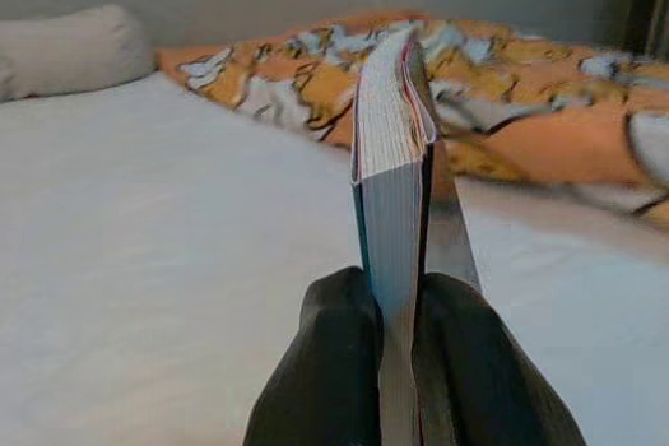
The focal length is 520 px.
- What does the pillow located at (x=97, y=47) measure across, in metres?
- Best guess: 0.13 m.
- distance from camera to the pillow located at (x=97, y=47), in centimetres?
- The camera is 93 cm from the pillow located at (x=97, y=47).
